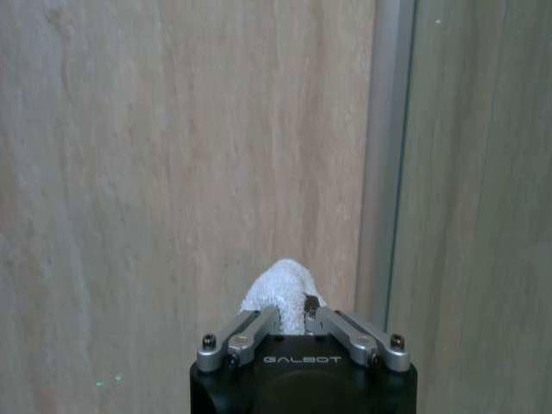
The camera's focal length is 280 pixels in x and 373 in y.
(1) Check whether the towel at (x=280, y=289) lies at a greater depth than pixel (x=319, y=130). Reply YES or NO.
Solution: NO
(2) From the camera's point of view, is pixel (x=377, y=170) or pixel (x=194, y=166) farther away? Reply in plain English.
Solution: As for pixel (x=194, y=166) and pixel (x=377, y=170), the farther away is pixel (x=377, y=170).
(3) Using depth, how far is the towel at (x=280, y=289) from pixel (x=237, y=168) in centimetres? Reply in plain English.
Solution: Taking depth into account, the towel at (x=280, y=289) and pixel (x=237, y=168) are 17.8 cm apart.
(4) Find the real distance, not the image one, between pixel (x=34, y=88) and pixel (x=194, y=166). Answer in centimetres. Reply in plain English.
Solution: The segment joining pixel (x=34, y=88) and pixel (x=194, y=166) has a length of 15.8 cm.
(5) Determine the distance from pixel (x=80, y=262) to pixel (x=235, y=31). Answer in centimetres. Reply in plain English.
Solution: The 3D distance between pixel (x=80, y=262) and pixel (x=235, y=31) comes to 25.9 cm.
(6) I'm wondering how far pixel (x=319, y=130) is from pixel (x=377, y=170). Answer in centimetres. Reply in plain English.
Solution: Straight-line distance, pixel (x=377, y=170) to pixel (x=319, y=130): 9.1 cm.
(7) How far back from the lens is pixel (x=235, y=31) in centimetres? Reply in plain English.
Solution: From the viewpoint of this photo, pixel (x=235, y=31) is 31.5 cm away.
